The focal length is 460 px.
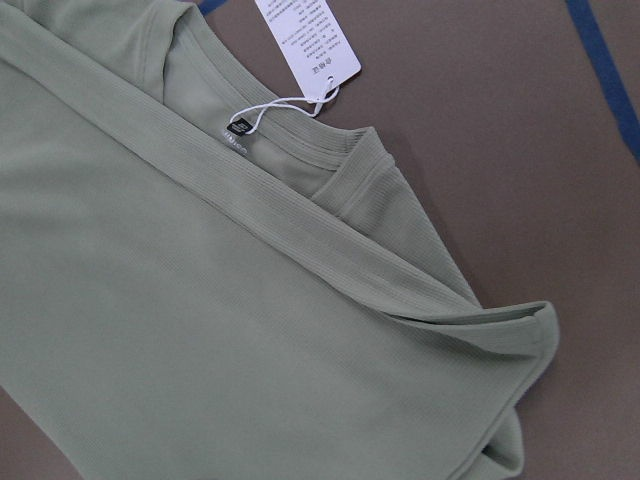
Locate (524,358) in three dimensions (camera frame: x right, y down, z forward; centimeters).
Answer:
(11.3, 6.7, 25.8)

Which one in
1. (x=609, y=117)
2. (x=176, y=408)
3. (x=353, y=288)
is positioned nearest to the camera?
(x=609, y=117)

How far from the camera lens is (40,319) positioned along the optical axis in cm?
38.7

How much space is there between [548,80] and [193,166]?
8.97 inches

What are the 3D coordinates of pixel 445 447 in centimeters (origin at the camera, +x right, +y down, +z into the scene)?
(7.3, 12.3, 27.2)

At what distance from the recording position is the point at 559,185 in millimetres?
249

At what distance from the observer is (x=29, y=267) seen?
0.390 meters

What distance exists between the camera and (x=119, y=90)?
348mm

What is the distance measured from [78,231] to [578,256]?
35.3cm

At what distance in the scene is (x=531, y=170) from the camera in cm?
25.3

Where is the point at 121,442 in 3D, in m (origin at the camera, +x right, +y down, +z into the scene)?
(-0.156, 0.160, 0.361)

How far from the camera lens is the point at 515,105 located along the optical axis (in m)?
0.255

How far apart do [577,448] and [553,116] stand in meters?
0.180

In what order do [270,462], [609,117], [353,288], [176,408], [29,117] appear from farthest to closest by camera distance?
[29,117]
[176,408]
[270,462]
[353,288]
[609,117]

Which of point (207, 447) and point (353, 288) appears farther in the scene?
point (207, 447)

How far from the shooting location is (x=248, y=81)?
311 mm

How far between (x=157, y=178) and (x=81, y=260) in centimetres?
9.9

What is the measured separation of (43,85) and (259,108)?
0.200m

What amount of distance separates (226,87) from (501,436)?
278 millimetres

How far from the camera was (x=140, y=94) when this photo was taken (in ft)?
1.118

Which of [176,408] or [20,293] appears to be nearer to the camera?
[176,408]

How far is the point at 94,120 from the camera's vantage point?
0.358 metres

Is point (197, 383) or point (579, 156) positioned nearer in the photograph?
point (579, 156)
